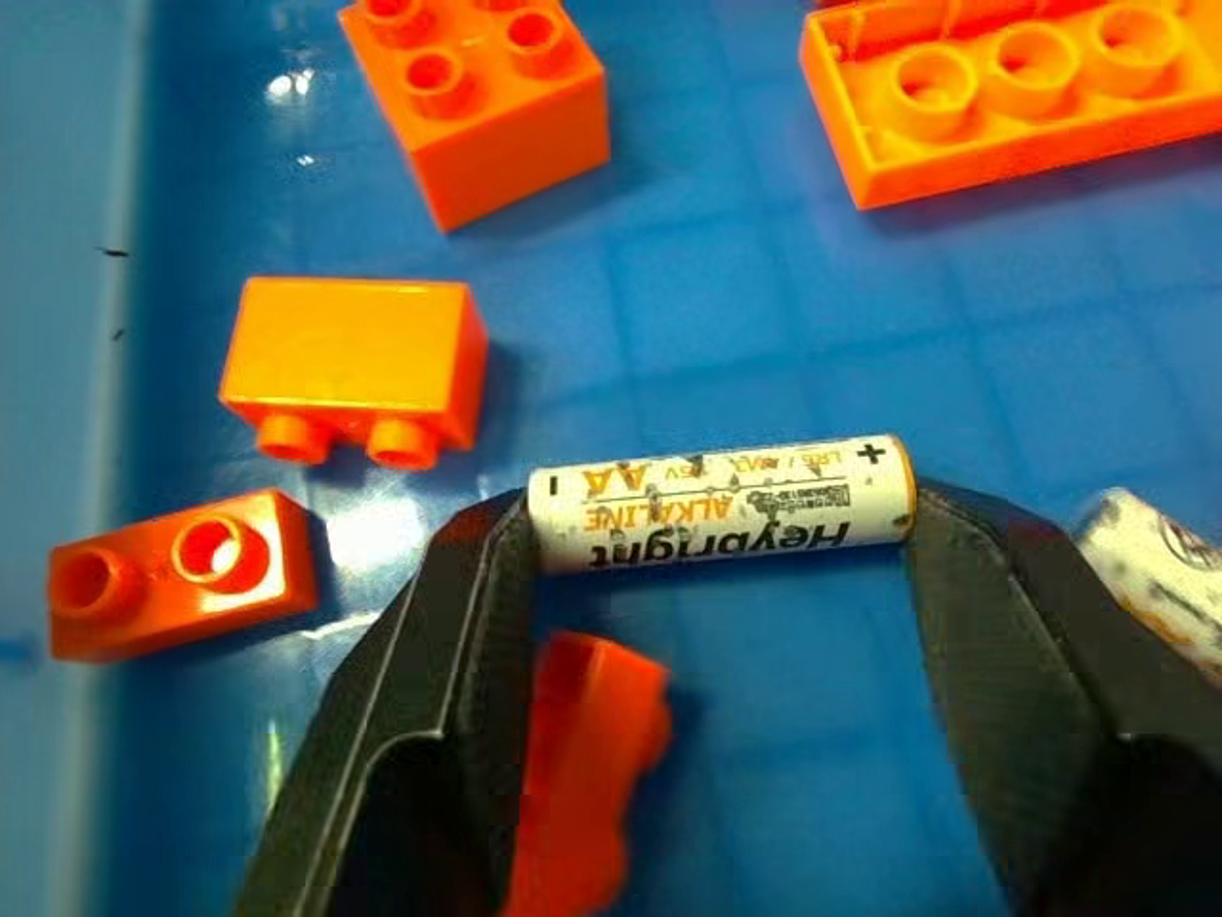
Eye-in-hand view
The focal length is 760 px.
**Is the battery narrow enough for the fingers, given they open to 3 cm? Format: JSON**
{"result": true}

**The orange block at (489, 86) is fixed in place; which horizontal direction should the battery be shifted to reach it? Format: JSON**
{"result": "left"}

**To get the orange block at (489, 86) to the battery, which way does it have to go in the frame: down or up? Format: JSON**
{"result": "down"}

